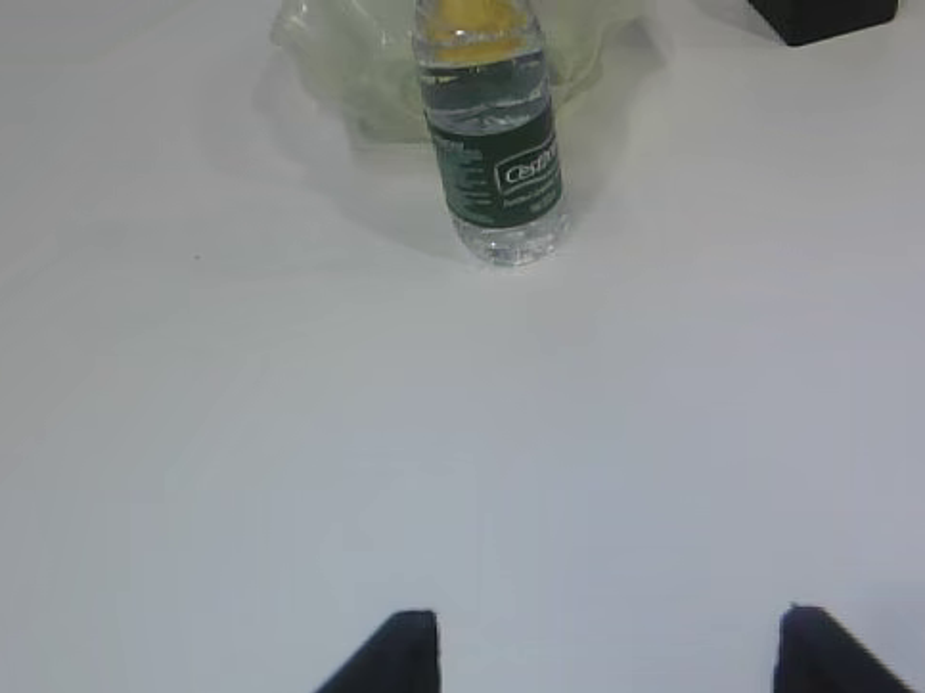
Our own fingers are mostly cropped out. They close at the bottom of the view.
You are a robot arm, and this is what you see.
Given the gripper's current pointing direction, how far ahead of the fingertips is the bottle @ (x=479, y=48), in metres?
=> 0.330 metres forward.
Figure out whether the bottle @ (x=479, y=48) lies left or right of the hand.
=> Left.
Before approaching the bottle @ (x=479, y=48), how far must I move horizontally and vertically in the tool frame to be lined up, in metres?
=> 0.051 metres left and 0.079 metres up.
